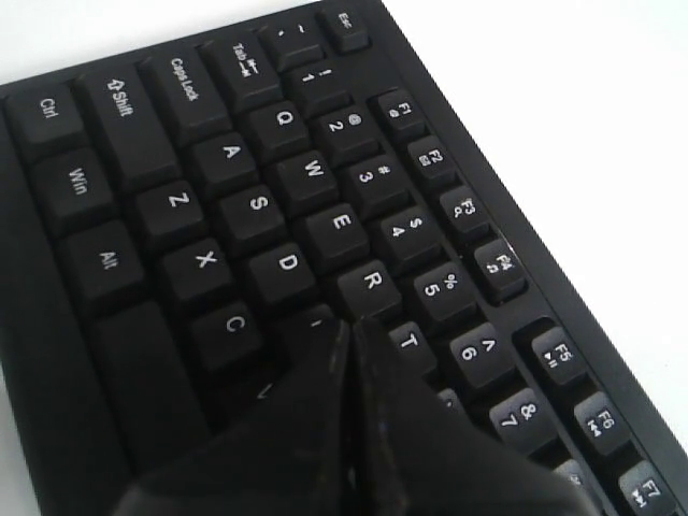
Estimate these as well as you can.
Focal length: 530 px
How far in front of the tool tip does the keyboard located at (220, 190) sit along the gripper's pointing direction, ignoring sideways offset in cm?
4.2 centimetres.
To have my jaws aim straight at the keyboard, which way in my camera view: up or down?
Up.
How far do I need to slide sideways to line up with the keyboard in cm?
3.5 centimetres left.
